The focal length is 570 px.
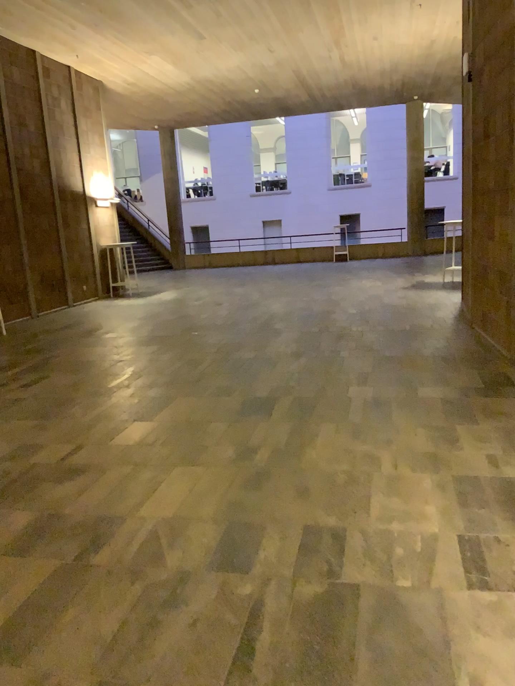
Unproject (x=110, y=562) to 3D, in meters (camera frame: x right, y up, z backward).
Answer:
(-0.64, -0.99, -2.49)

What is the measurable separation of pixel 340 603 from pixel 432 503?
0.88 m

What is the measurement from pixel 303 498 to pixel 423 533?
64 cm

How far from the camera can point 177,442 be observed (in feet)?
12.7

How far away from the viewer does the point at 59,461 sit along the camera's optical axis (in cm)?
365

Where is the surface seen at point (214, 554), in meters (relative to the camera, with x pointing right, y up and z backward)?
(-0.18, -0.95, -2.49)

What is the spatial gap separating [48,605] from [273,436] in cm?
191

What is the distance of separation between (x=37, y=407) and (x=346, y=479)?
2.87m

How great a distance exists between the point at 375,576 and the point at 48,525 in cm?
161

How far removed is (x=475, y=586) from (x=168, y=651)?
1.15 metres

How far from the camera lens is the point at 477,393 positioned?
437 cm

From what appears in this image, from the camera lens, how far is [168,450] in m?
3.72

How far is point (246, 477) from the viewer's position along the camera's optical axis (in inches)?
128

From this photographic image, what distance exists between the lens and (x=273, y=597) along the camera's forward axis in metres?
2.18

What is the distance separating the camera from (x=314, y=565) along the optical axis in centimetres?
236

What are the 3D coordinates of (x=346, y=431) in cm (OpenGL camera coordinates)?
(60, -64, -384)

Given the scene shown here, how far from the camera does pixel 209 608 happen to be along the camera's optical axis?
2.15 meters

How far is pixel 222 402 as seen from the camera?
468 centimetres
